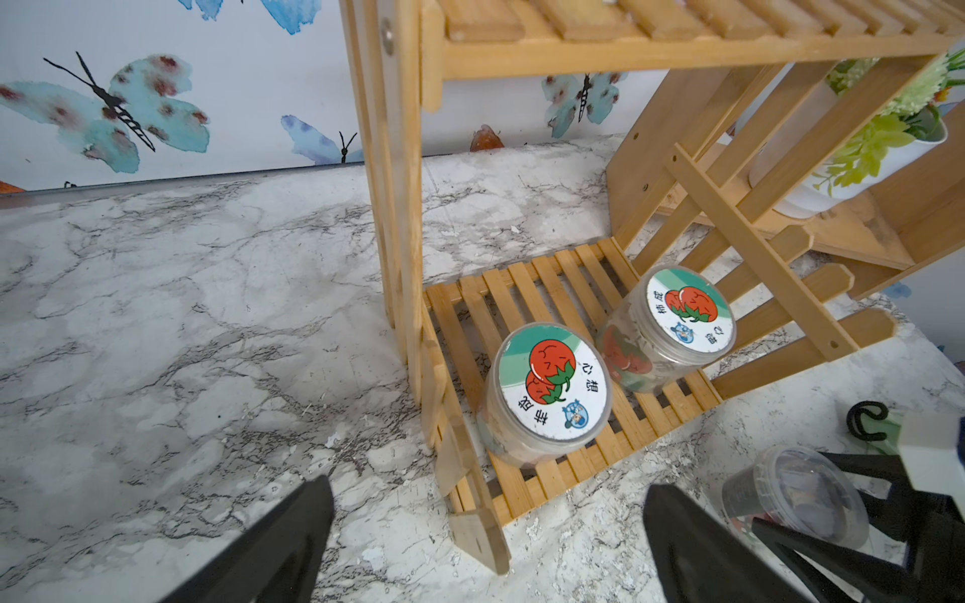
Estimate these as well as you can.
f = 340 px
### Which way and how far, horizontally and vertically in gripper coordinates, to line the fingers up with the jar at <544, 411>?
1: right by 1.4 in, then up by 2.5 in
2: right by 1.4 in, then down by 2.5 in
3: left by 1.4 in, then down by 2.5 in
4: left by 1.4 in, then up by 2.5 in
2

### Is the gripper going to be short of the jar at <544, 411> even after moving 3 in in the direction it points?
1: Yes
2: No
1

